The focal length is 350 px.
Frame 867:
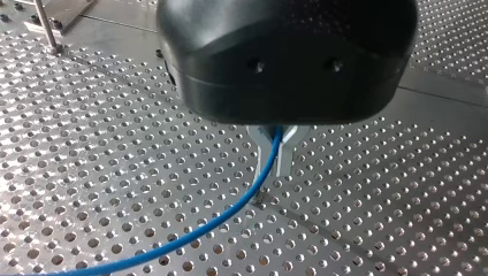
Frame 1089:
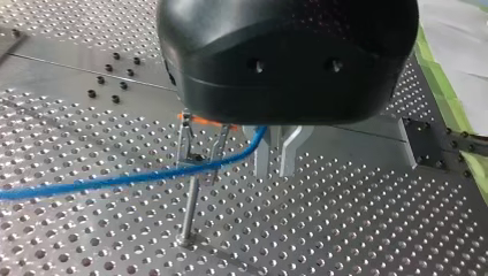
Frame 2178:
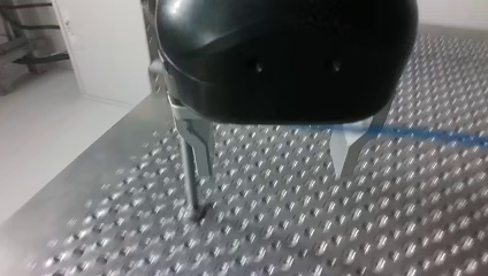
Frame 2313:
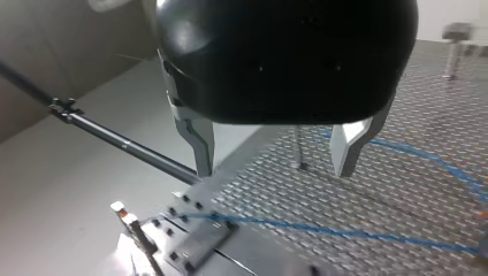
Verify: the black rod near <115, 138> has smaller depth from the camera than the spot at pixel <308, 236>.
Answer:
no
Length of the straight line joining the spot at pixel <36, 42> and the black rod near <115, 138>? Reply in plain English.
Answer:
The distance of the spot at pixel <36, 42> from the black rod near <115, 138> is about 179.1 cm.
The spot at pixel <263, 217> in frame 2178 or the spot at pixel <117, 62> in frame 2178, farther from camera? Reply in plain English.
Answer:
Of the spot at pixel <263, 217> in frame 2178 and the spot at pixel <117, 62> in frame 2178, the one sitting further away is the spot at pixel <117, 62> in frame 2178.
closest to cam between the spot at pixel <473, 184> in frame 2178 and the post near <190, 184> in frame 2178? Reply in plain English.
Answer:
Out of the spot at pixel <473, 184> in frame 2178 and the post near <190, 184> in frame 2178, closest to the camera is the post near <190, 184> in frame 2178.
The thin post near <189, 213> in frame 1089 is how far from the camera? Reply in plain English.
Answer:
The depth of the thin post near <189, 213> in frame 1089 is 31.1 cm.
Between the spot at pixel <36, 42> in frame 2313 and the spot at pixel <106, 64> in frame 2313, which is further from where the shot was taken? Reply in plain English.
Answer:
Depth comparison of the spot at pixel <106, 64> in frame 2313 and the spot at pixel <36, 42> in frame 2313: the farther is the spot at pixel <106, 64> in frame 2313.
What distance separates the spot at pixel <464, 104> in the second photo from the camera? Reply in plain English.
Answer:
The spot at pixel <464, 104> in the second photo has a depth from the camera of 64.0 cm.
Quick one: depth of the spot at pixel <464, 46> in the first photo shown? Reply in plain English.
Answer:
The depth at the spot at pixel <464, 46> in the first photo shown is 55.6 cm.
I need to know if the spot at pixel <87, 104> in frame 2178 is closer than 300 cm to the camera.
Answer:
yes
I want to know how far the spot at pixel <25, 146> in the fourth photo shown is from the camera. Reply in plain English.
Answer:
Looking through the camera, the spot at pixel <25, 146> in the fourth photo shown is about 222.3 cm away.
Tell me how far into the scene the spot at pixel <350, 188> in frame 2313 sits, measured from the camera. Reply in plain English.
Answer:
The spot at pixel <350, 188> in frame 2313 sits 53.1 cm from the camera.
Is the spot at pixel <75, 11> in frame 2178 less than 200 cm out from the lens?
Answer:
yes
